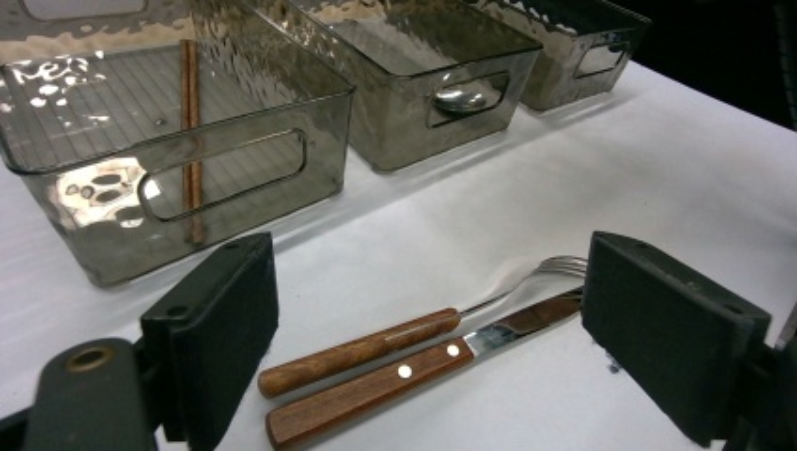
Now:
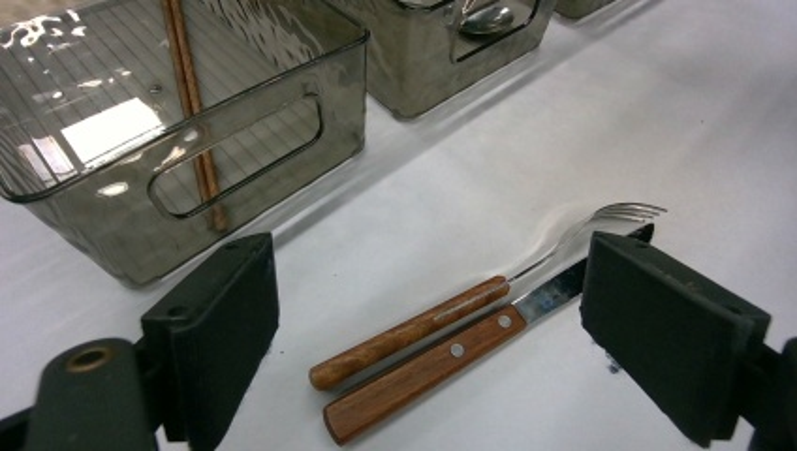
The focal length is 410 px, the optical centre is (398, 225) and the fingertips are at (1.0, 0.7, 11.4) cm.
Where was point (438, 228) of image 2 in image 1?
[401, 265]
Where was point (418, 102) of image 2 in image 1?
[395, 159]
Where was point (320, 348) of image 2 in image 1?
[275, 358]
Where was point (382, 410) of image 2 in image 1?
[325, 420]
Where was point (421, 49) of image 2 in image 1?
[401, 112]
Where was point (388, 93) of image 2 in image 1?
[369, 148]
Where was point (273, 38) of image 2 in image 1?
[274, 92]
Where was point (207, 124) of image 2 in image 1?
[202, 138]
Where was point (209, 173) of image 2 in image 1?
[195, 186]
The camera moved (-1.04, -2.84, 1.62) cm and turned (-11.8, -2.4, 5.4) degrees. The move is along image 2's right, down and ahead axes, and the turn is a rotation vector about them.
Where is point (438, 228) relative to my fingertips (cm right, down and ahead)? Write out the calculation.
In image 1: (401, 265)
Lens distortion: small
Without the rotation = (401, 265) rotated by (11.8, 2.4, -5.4) degrees = (418, 179)
Shift in y = 179 - 228 = -49 px
Pixels from centre = 179 - 225 = -46 px
Depth = (focal length × move down - pixels from centre × move ahead) / shift = (410 × (-2.84) - (-46) × 1.62) / (-49) = (-1164.4 - (-74.52)) / (-49) = -1089.88 / (-49) = 22.2 cm
Right of the camera = (x - centre x) × depth / focal length = (438 - 398) × 22.2 / 410 = 2.2 cm
Down from the camera = (y - centre y) × depth / focal length = (228 - 225) × 22.2 / 410 = 0.2 cm
Offset = (right, down, depth) - fingertips = (2.2, 0.2, 22.2) - (1.0, 0.7, 11.4) = (1.2, -0.5, 10.8) cm
If I closed now, would that point be between the fingertips? no
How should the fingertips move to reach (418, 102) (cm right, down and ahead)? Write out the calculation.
In image 1: (395, 159)
Lens distortion: small
Without the rotation = (395, 159) rotated by (11.8, 2.4, -5.4) degrees = (402, 68)
Shift in y = 68 - 102 = -34 px
Pixels from centre = 68 - 225 = -157 px
Depth = (focal length × move down - pixels from centre × move ahead) / shift = (410 × (-2.84) - (-157) × 1.62) / (-34) = (-1164.4 - (-254.34)) / (-34) = -910.06 / (-34) = 26.8 cm
Right of the camera = (x - centre x) × depth / focal length = (418 - 398) × 26.8 / 410 = 1.3 cm
Down from the camera = (y - centre y) × depth / focal length = (102 - 225) × 26.8 / 410 = -8.0 cm
Offset = (right, down, depth) - fingertips = (1.3, -8.0, 26.8) - (1.0, 0.7, 11.4) = (0.3, -8.7, 15.4) cm
If I closed now, would that point be between the fingertips? no
